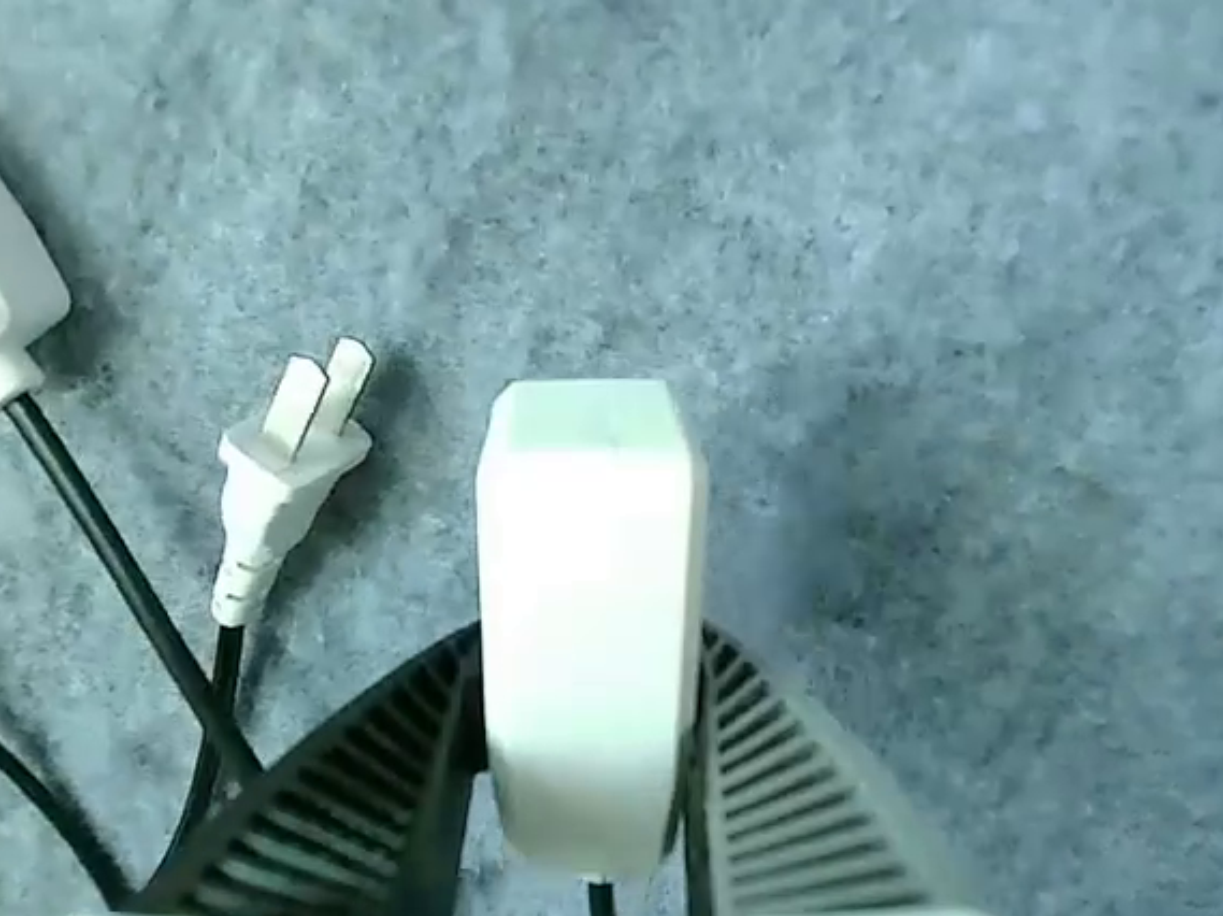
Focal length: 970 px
If the arm swaps the places of the white socket block seen at (x=594, y=471) and the white two-prong plug seen at (x=286, y=456), which way does the white socket block seen at (x=594, y=471) travel in the image, right or left? Return JSON.
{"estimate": "left"}
For an observer way out past the white two-prong plug seen at (x=286, y=456) and the white socket block seen at (x=594, y=471), facing the camera, which would be the background object, the white socket block seen at (x=594, y=471) or the white two-prong plug seen at (x=286, y=456)? Return JSON.
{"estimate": "the white socket block"}
To touch the white two-prong plug seen at (x=286, y=456), would the camera have to travel farther than the white socket block seen at (x=594, y=471) is from it? Return JSON.
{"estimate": "yes"}
If a robot asked for the rightmost of the white two-prong plug seen at (x=286, y=456) and the white socket block seen at (x=594, y=471) picked the white two-prong plug seen at (x=286, y=456), did it make a mistake? Return JSON.
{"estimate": "yes"}
